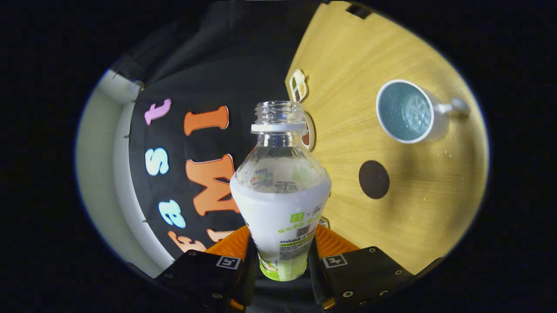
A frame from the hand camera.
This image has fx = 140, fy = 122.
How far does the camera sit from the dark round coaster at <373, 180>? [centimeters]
27.5 centimeters.
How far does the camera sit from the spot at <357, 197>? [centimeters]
33.9 centimeters.
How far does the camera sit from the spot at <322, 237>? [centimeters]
10.2 centimeters.
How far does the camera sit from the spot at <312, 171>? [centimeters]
7.6 centimeters.
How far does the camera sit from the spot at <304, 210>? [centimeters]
6.9 centimeters.
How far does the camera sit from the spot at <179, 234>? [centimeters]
64.0 centimeters.
